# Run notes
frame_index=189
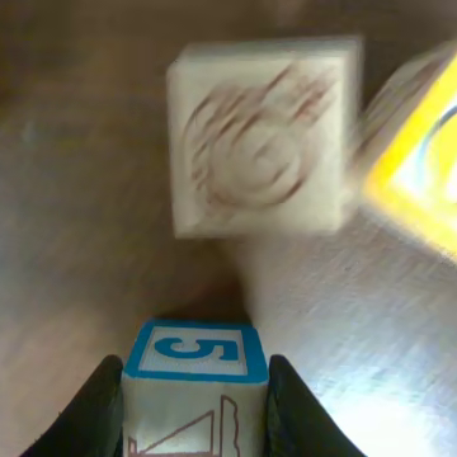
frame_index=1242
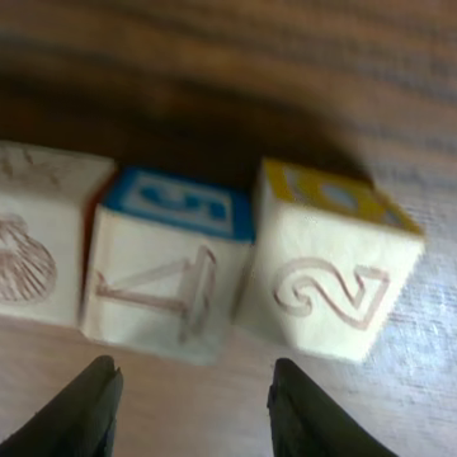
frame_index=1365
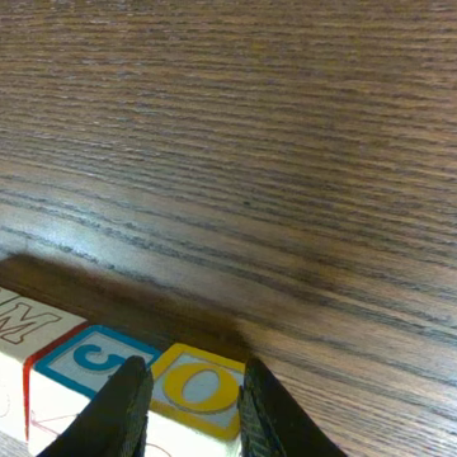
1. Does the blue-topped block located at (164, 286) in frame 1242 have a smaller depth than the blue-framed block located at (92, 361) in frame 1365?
yes
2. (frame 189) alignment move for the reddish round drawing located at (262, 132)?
1.2cm right, 5.7cm up
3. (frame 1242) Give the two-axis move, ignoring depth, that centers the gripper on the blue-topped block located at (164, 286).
0.5cm left, 2.7cm up
